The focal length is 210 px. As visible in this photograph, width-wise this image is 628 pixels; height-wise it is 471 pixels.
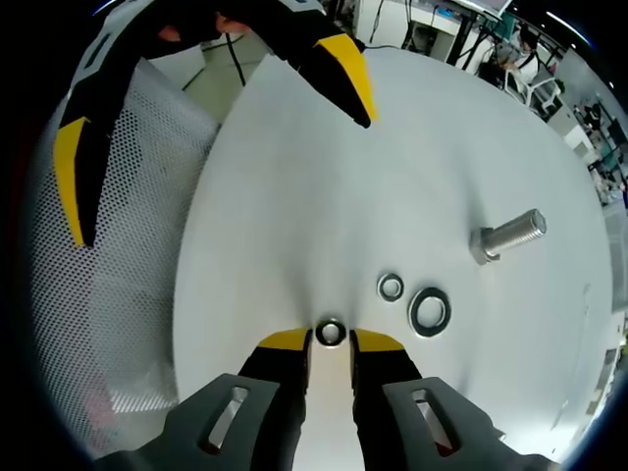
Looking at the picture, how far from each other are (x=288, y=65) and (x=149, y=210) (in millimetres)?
257

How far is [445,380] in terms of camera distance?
10.8cm

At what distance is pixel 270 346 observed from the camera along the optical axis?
8.0cm

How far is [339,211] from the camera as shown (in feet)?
0.479

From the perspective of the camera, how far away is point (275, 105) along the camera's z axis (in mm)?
183

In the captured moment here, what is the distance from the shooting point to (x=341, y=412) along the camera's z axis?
10.4 centimetres

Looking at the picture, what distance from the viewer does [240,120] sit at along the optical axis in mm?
178

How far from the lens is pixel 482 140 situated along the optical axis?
0.179 meters

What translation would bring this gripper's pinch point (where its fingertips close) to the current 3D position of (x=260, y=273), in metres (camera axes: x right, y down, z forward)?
(-0.045, -0.039, 0.008)

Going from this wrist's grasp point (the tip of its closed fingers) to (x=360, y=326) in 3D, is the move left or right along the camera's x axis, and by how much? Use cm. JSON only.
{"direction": "right", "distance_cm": 2.0}

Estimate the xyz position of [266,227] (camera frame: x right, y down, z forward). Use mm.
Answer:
(-39, -9, 143)

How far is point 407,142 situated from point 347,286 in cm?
14.0

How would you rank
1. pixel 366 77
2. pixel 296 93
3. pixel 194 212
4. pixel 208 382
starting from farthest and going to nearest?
1. pixel 296 93
2. pixel 194 212
3. pixel 208 382
4. pixel 366 77

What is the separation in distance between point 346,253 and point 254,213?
2.83 inches

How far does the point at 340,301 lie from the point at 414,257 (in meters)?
0.060

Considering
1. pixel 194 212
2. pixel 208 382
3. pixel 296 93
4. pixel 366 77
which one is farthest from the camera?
pixel 296 93

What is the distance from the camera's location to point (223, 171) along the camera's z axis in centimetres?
15.8

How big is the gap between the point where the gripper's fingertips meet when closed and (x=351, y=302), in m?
0.026

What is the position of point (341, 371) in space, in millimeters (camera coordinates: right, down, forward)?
(13, 85, 114)

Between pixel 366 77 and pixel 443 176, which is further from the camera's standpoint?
pixel 443 176

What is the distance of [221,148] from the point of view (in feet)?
0.546

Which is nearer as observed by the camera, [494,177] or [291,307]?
[291,307]

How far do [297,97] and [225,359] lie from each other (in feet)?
0.820

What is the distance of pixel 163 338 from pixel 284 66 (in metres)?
0.350

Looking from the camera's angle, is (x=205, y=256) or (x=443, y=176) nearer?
(x=205, y=256)

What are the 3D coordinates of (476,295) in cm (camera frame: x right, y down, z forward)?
(12.1, 4.4, 12.7)

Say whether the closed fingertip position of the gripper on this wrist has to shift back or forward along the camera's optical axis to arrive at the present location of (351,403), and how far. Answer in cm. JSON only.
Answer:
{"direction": "back", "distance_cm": 1.9}
